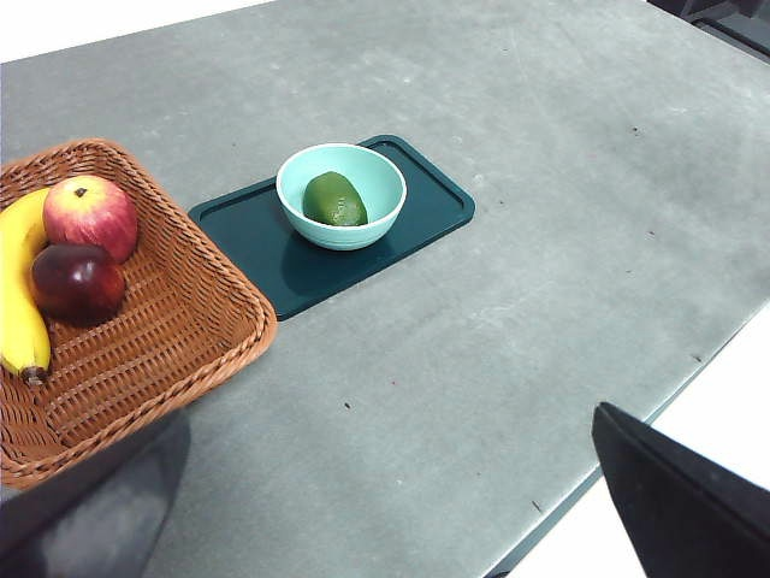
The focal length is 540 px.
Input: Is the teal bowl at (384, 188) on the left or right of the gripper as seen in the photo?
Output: left
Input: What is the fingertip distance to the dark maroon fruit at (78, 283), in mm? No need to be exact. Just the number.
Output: 365
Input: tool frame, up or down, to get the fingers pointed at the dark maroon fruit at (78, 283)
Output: down
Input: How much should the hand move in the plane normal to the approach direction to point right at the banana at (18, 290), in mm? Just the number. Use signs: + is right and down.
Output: -282, 74
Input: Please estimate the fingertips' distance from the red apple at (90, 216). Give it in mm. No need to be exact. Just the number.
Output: 400
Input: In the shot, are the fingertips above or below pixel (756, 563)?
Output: above
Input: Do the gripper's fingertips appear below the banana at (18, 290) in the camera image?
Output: yes
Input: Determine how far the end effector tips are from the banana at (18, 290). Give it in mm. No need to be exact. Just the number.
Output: 404
